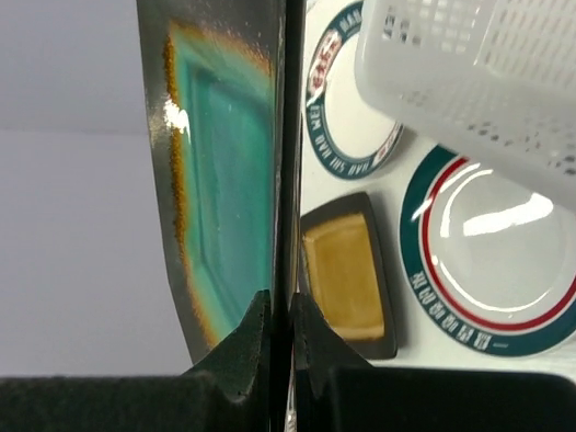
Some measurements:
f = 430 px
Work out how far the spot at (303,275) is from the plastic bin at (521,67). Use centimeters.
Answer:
39.7 cm
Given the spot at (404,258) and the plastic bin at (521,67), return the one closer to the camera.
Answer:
the plastic bin at (521,67)
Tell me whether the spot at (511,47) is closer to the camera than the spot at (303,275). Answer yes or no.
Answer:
yes
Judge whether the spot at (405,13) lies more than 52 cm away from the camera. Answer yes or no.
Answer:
no
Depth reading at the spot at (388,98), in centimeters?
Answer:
36.6 cm
